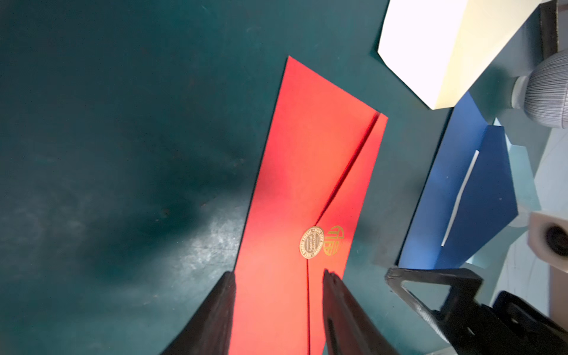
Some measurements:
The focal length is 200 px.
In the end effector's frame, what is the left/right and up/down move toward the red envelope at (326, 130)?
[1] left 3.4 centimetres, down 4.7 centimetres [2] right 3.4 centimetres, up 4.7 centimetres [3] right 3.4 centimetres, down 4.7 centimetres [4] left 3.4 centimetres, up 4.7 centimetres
[2] right 3.4 centimetres, up 4.7 centimetres
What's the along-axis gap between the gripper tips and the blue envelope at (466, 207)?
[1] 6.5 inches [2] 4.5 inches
[1] 6.5 inches
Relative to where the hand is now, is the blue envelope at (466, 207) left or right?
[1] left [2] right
[2] right
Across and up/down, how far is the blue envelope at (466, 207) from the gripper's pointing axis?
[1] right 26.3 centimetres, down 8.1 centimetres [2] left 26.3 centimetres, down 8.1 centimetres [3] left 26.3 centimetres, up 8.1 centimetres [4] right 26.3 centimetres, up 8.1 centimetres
[1] right 26.3 centimetres, down 8.1 centimetres
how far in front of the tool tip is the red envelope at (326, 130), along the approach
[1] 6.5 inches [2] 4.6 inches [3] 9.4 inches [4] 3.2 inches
[4] 3.2 inches
